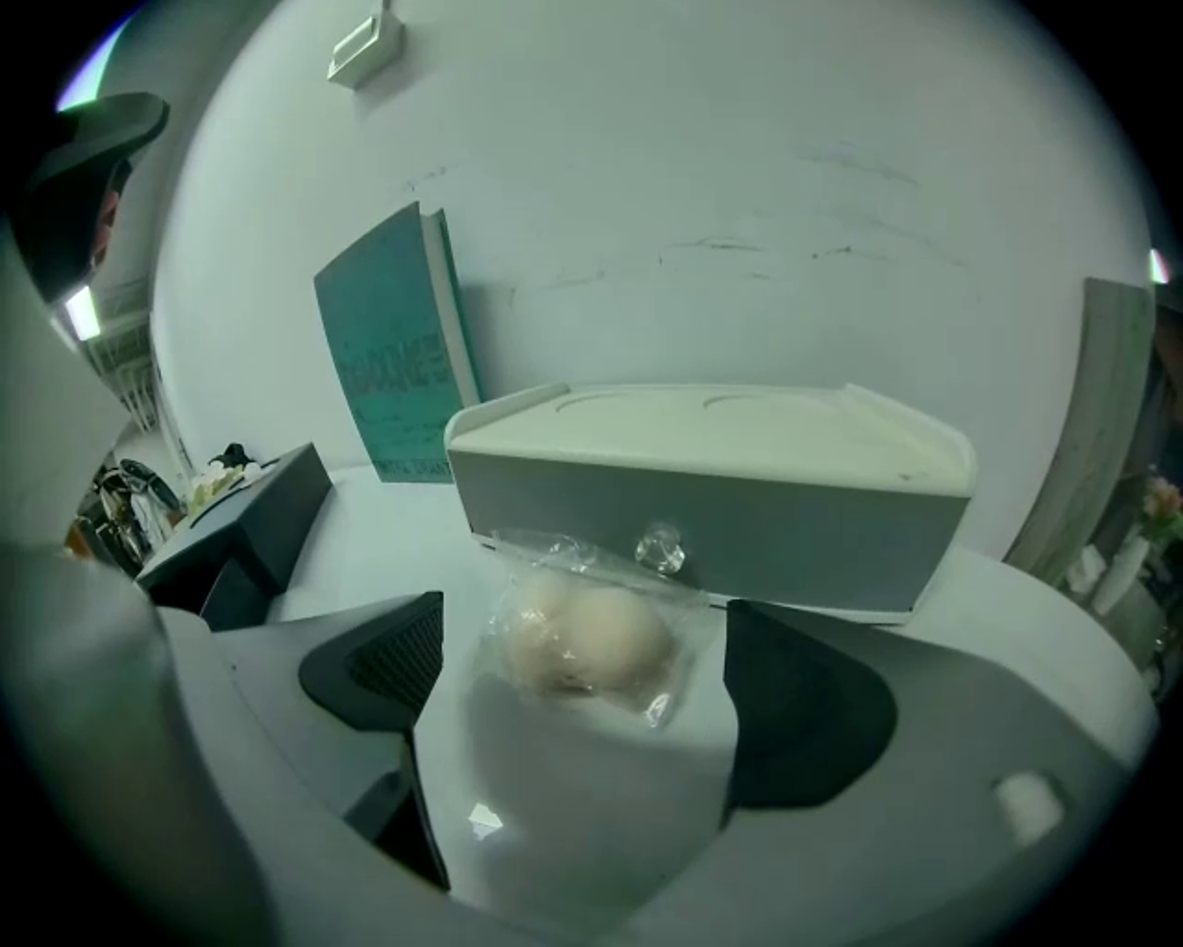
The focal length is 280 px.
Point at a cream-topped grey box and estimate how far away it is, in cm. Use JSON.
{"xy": [714, 489], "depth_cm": 9.1}
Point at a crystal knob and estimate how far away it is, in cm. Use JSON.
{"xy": [660, 546], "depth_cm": 10.5}
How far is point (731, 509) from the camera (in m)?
0.091
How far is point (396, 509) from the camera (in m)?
0.238
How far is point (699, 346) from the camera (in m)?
0.210
